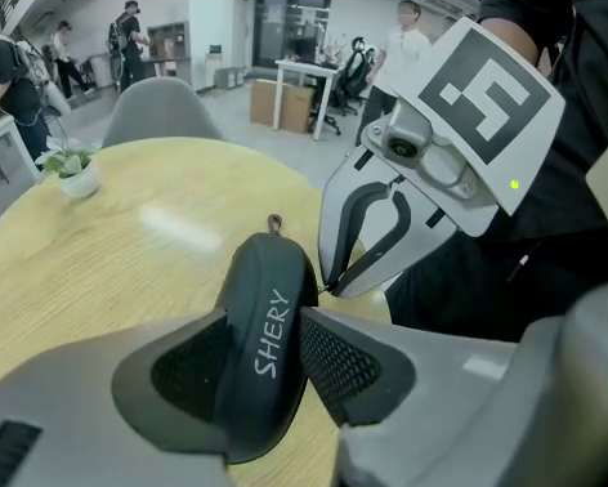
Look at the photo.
- depth from camera for point (312, 227)
Tell me briefly.
- 9.5 inches or so.
- Say the depth of point (111, 126). Tell me briefly.
- Point (111, 126) sits about 14.7 inches away.
- What's the distance to the case from the camera position? Tell me briefly. Not visible? Then just say n/a.
- Looks like 5.2 inches.
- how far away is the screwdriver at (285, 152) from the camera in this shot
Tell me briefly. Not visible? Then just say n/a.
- n/a
- Locate a grey chair with one point. Not visible? Then just say n/a.
- (159, 111)
